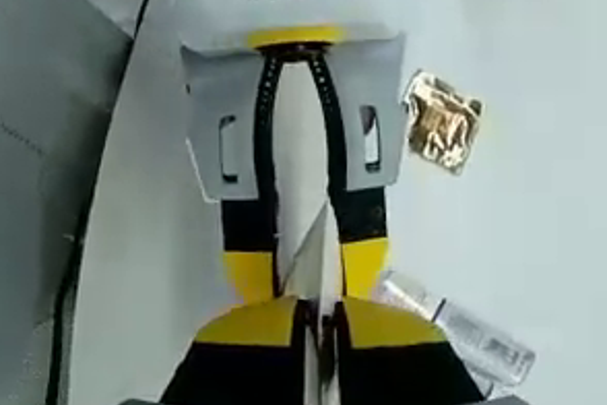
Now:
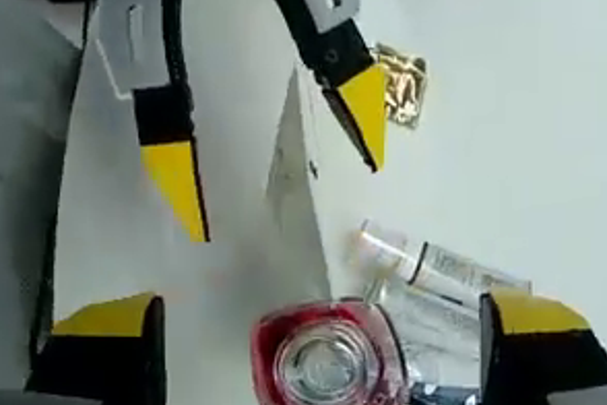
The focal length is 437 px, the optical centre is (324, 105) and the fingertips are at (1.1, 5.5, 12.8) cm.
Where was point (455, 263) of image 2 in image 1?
[467, 323]
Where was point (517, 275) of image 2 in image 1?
[524, 344]
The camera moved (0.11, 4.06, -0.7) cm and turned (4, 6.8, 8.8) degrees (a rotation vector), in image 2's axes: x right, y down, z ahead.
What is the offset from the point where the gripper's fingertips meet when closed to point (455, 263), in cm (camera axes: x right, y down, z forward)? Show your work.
Match in image 1: (467, 323)
Lens distortion: too large to triangulate
Depth by eye: about 24.4 cm
Right of the camera: about 7.9 cm
Down from the camera: about 9.6 cm
Offset = (right, down, depth) - fingertips = (7.9, 9.6, 24.4) - (1.1, 5.5, 12.8) = (6.8, 4.1, 11.6) cm
Is that point where the fingertips would close? no
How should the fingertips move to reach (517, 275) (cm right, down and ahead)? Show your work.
Match in image 1: (524, 344)
Lens distortion: too large to triangulate
Depth by eye: about 26.9 cm
Right of the camera: about 13.6 cm
Down from the camera: about 12.0 cm
Offset = (right, down, depth) - fingertips = (13.6, 12.0, 26.9) - (1.1, 5.5, 12.8) = (12.5, 6.5, 14.1) cm
Is that point where the fingertips would close? no
